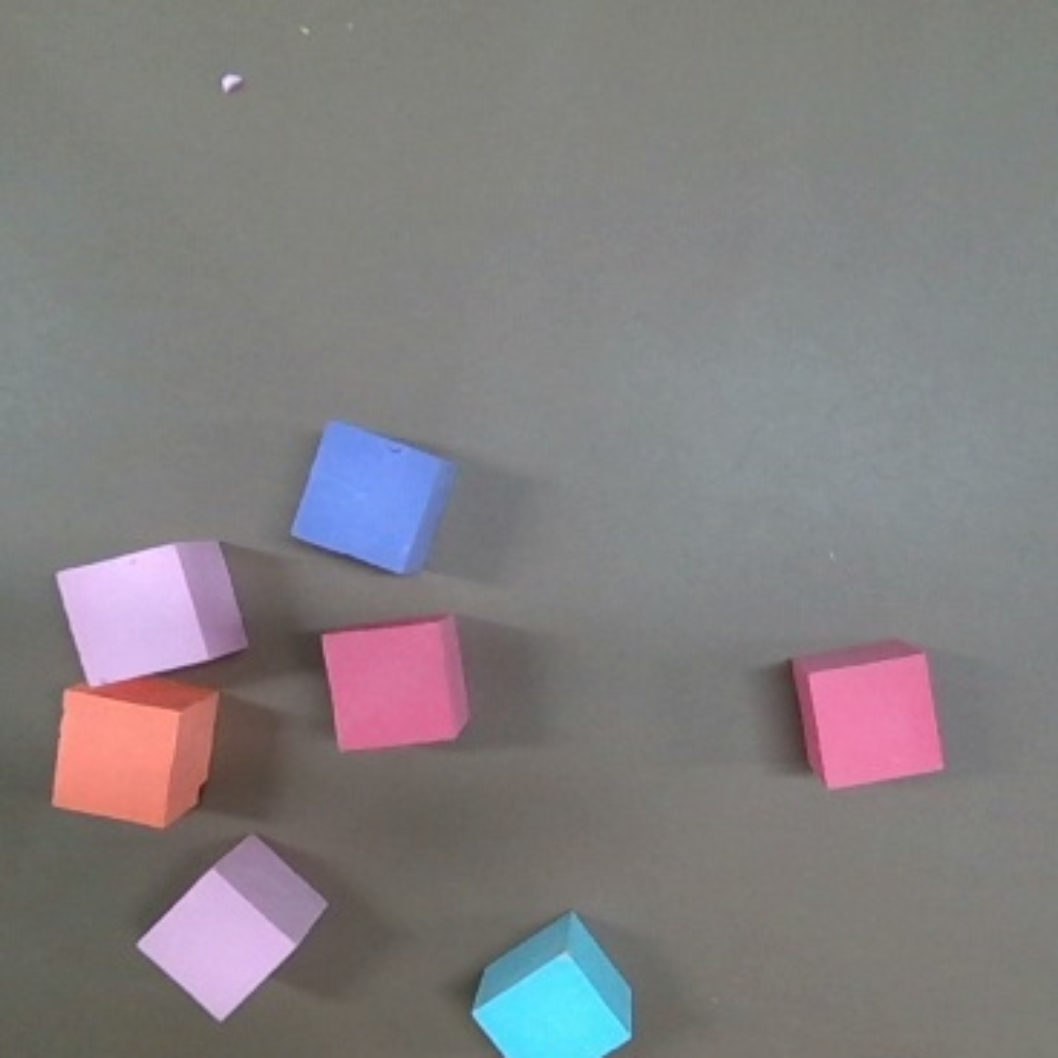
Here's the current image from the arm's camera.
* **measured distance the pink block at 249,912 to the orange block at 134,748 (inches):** 4.0
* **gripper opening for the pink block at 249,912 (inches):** 3.1
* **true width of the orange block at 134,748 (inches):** 2.8
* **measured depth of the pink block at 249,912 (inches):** 22.2
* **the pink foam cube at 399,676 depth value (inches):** 21.7
